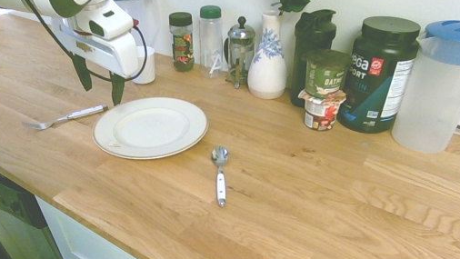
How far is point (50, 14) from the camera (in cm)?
53.2
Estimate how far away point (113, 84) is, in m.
0.73
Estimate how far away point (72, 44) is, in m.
0.71
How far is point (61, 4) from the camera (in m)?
0.51
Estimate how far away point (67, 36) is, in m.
0.70
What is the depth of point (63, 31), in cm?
70.0
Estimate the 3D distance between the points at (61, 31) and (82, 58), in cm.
6.4
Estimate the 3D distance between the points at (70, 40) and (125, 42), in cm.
14.1
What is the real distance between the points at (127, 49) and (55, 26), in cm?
17.8
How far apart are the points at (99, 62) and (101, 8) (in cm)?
10.5
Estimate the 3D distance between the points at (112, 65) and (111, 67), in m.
0.006
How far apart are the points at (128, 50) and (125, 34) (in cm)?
2.8
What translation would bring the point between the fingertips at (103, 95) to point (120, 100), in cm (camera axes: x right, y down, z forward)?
4.4, 1.4, -2.0
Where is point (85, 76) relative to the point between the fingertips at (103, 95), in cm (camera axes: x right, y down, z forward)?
-3.4, -3.8, -1.7
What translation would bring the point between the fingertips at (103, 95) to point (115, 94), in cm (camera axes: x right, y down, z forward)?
4.0, 0.7, -4.6
